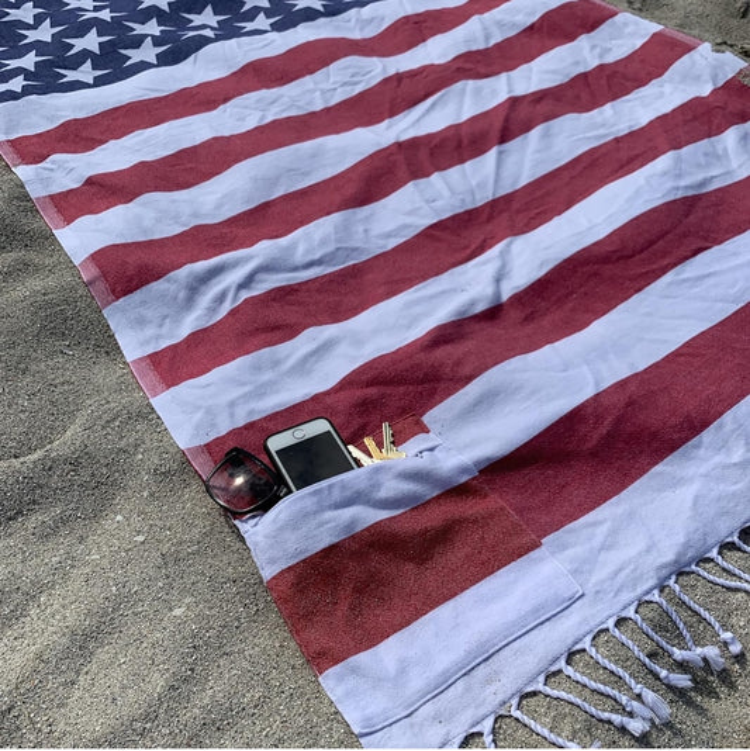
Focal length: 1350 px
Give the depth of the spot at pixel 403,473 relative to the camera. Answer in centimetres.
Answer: 124.8 cm.
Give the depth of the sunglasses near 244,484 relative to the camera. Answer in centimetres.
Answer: 123.7 cm.
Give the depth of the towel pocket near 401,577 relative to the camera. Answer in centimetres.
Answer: 119.4 cm.
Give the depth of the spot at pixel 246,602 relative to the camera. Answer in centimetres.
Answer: 119.6 cm.
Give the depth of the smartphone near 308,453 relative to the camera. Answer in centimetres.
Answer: 126.1 cm.
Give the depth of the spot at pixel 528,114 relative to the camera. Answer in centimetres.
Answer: 172.0 cm.
